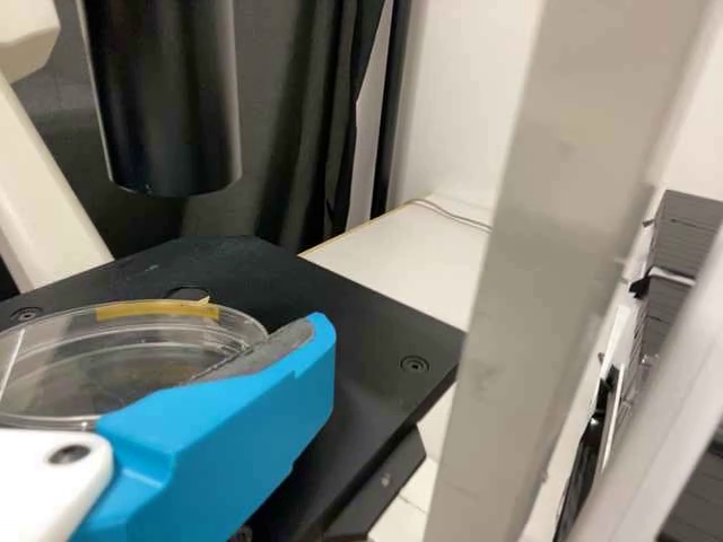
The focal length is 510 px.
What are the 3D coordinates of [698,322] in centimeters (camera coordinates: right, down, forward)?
(9.0, 1.4, 13.6)

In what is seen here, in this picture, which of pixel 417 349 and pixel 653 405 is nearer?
pixel 653 405

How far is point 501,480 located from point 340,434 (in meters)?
0.073

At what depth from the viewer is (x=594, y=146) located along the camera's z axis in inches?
3.41

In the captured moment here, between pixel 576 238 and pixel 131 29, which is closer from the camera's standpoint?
pixel 576 238

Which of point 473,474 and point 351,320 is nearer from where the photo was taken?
point 473,474

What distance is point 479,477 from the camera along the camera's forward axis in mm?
127

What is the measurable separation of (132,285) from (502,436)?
19.3cm

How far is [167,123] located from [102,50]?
0.025 m

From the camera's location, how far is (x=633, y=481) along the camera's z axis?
5.80 inches

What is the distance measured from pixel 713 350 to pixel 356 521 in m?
0.117

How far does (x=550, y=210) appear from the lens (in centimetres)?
9.4

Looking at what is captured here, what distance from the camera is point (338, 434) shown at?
18.4cm

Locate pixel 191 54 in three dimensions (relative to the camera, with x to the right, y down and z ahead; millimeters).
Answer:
(-49, -62, 147)

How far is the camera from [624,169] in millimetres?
86

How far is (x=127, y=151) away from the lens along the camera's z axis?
15.6 cm

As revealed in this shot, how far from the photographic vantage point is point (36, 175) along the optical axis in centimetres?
28.0
